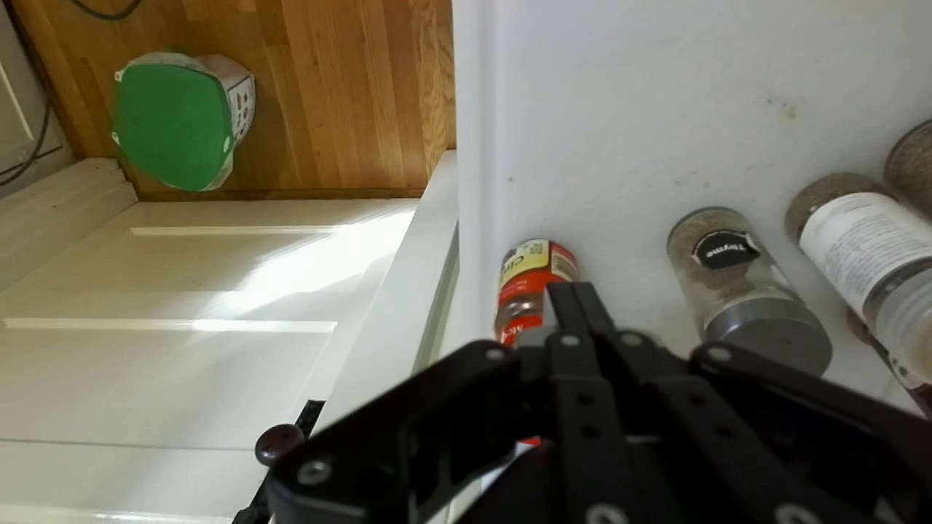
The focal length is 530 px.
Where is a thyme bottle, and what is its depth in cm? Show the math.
Location: (729, 268)
Edge pixels: (699, 334), (782, 274)
Apparent size = √((782 - 699)² + (334 - 274)²) = 102 px
Actual size ≈ 4.3 cm
Depth = focal length × actual size / apparent size = 530 × 4.3 / 102 = 22.3 cm
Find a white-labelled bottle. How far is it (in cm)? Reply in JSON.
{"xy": [871, 240], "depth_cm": 21.7}
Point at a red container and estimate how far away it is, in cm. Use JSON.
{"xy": [525, 279], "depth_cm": 26.0}
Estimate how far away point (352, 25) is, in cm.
117.3
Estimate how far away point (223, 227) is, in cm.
130.1
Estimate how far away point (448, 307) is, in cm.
75.6
